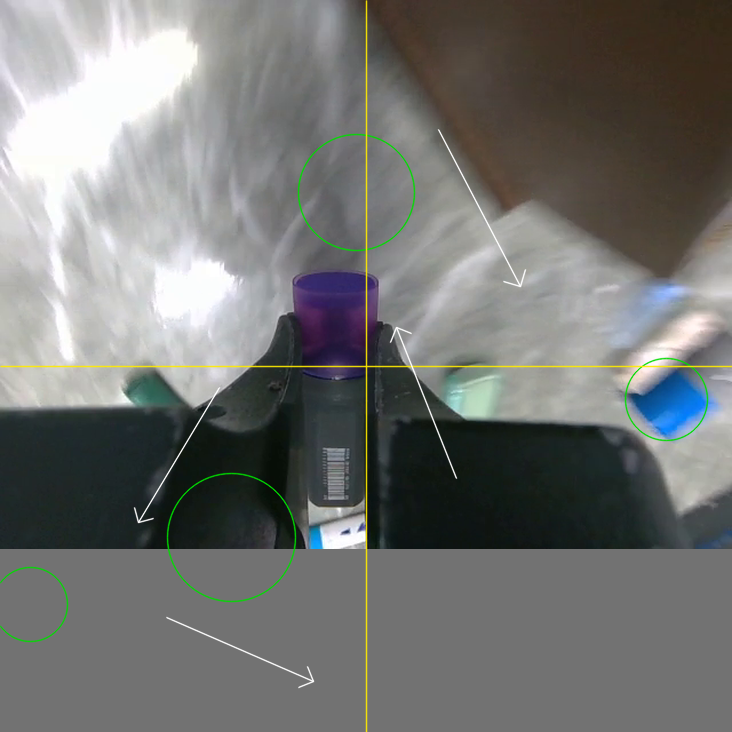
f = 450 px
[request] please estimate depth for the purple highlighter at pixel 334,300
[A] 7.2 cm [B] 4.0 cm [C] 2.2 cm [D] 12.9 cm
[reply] [D]
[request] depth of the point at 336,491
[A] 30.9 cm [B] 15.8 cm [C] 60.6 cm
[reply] [B]
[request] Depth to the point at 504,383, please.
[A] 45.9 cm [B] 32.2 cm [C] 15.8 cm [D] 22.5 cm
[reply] [D]
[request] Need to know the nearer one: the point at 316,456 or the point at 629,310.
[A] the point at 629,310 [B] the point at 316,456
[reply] [B]
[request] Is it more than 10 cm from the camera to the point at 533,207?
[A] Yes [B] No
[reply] [A]
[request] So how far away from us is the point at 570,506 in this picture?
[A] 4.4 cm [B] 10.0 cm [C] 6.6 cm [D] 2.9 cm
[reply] [D]
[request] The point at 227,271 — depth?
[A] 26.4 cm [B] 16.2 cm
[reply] [B]
